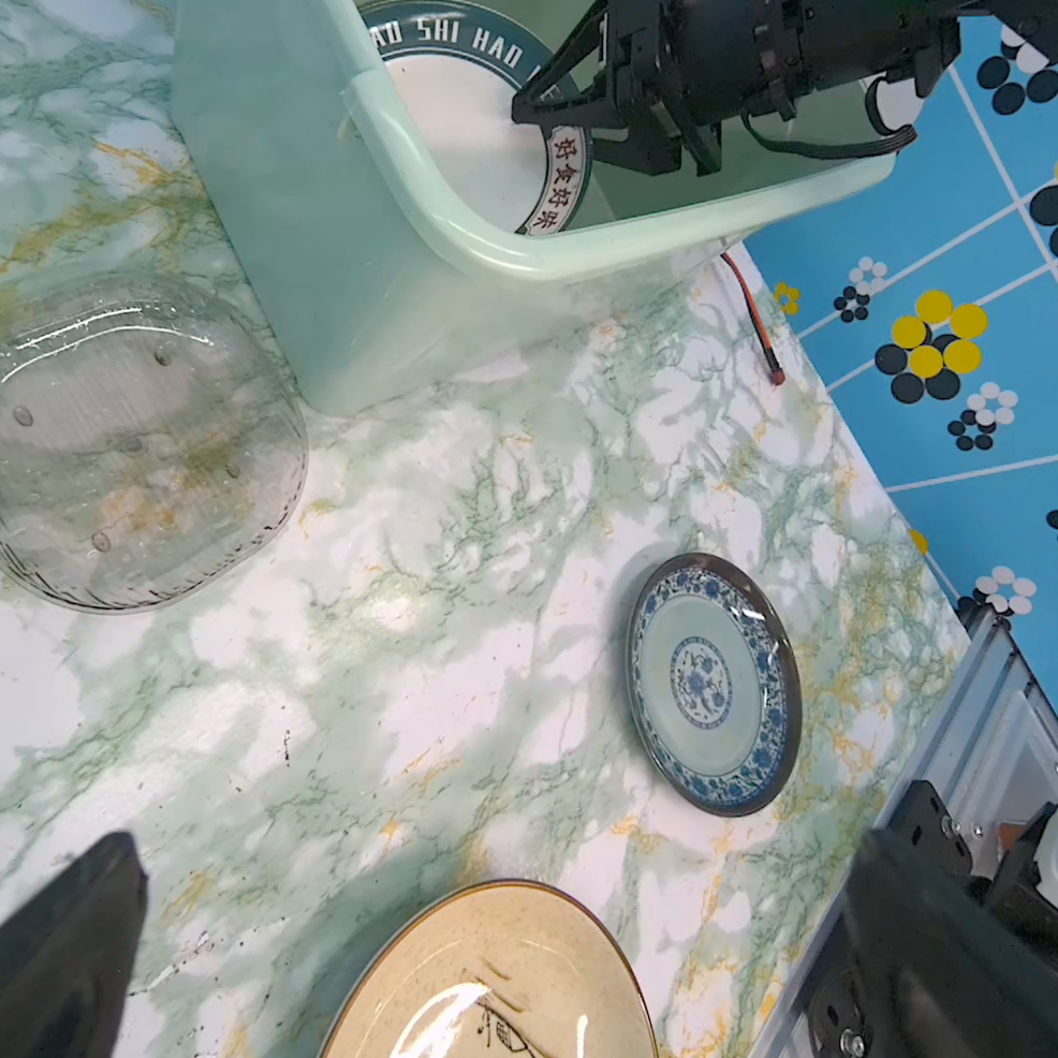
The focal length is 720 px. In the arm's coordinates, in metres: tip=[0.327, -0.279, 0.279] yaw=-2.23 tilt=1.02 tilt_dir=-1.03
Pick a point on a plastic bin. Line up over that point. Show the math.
Plastic bin: at (400, 289)
Where the gripper would land: (159, 841)
Gap right in the picture ~ 0.032 m
Gap up in the picture ~ 0.181 m
Picture right, in the arm's axes = (cos(yaw), sin(yaw)) = (cos(-2.23), sin(-2.23)) = (-0.612, -0.790)
Picture up, in the arm's axes = (-sin(yaw), cos(yaw)) = (0.790, -0.612)
Move = gap right * picture right + gap up * picture up = 0.032 * (-0.612, -0.790) + 0.181 * (0.790, -0.612) = (0.123, -0.136) m
Goal = tip + move = (0.327, -0.279) + (0.123, -0.136) = (0.450, -0.415) m
Distance to move = sqrt(0.123**2 + (-0.136)**2) = 0.183 m
Lined up to begin with (within 0.02 m)? 0.183 >= 0.02, so no
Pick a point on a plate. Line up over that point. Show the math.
Plate: at (708, 646)
Where the gripper would land: (159, 841)
Gap right in the picture ~ 0.331 m
Gap up in the picture ~ 0.111 m
Picture right, in the arm's axes = (cos(yaw), sin(yaw)) = (cos(-2.23), sin(-2.23)) = (-0.612, -0.790)
Picture up, in the arm's axes = (-sin(yaw), cos(yaw)) = (0.790, -0.612)
Move = gap right * picture right + gap up * picture up = 0.331 * (-0.612, -0.790) + 0.111 * (0.790, -0.612) = (-0.115, -0.329) m
Goal = tip + move = (0.327, -0.279) + (-0.115, -0.329) = (0.212, -0.608) m
Distance to move = sqrt((-0.115)**2 + (-0.329)**2) = 0.349 m
Lined up to begin with (within 0.02 m)? 0.349 >= 0.02, so no
